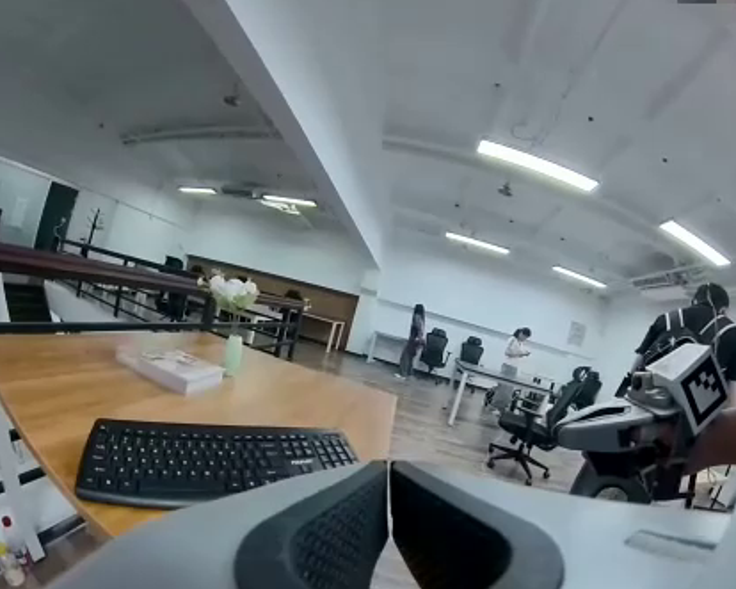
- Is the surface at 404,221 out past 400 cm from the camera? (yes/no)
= Yes.
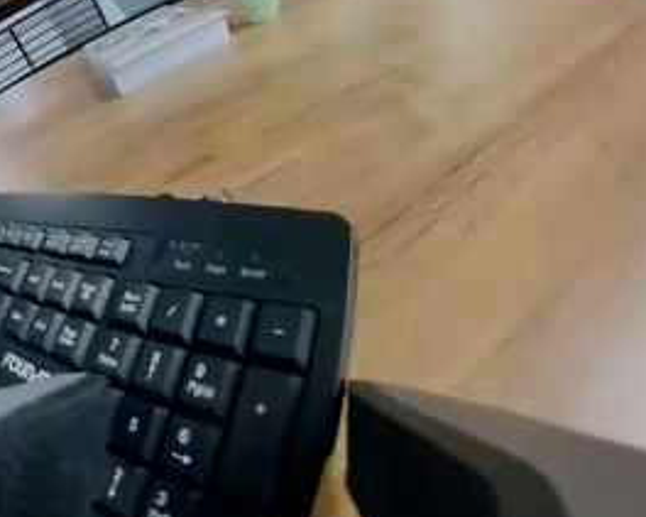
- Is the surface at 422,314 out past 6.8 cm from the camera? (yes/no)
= Yes.
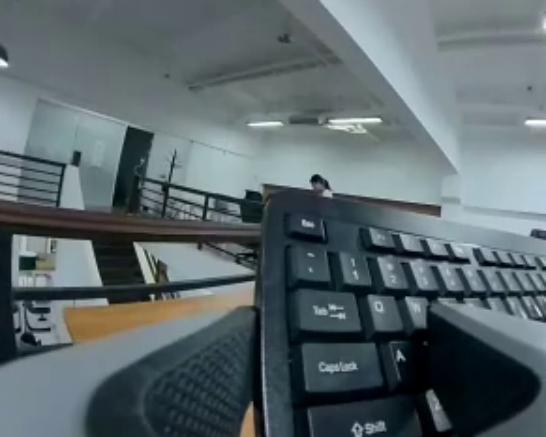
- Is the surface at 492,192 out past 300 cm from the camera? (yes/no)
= Yes.
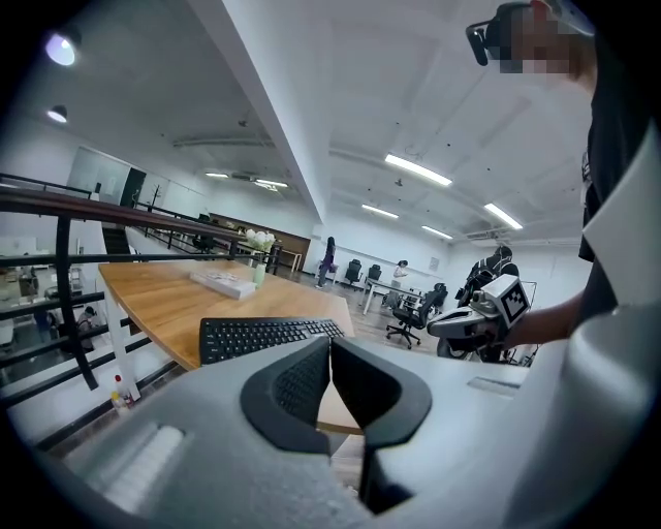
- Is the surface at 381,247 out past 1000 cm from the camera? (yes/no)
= No.
